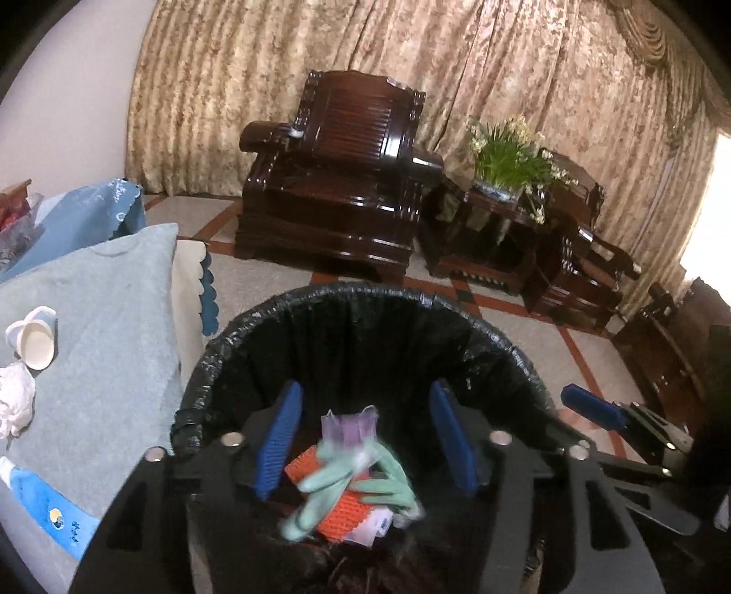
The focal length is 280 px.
From the bin at pixel 366,297 to pixel 263,396 it is 15.1 cm.
Measured from the camera, the bin at pixel 366,297 is 30.6 cm away.
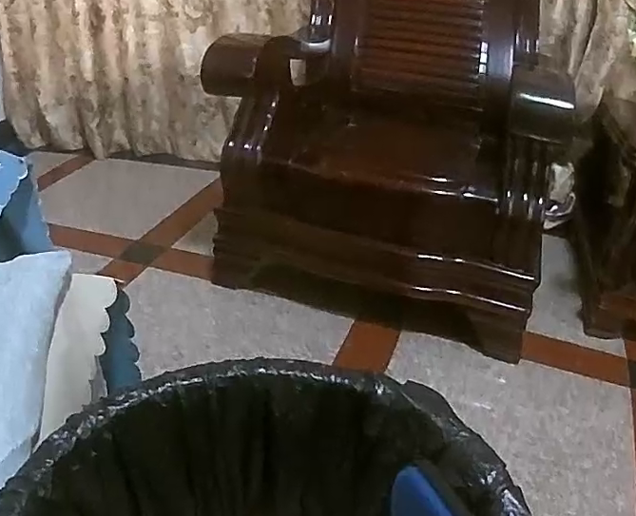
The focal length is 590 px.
From pixel 103,40 to pixel 212,395 it is 213.0 cm.
Measured from the camera, pixel 77,121 is 235.7 cm away.
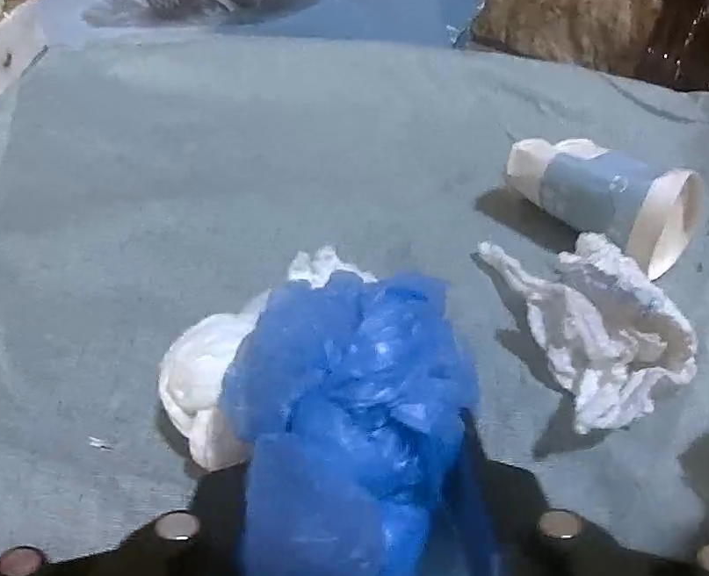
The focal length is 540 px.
From pixel 298,223 to the crumpled blue plastic bag at pixel 350,416 it is 14.9 cm.
Measured from the camera, the white tissue wad at pixel 200,381 is 13.3 cm away.
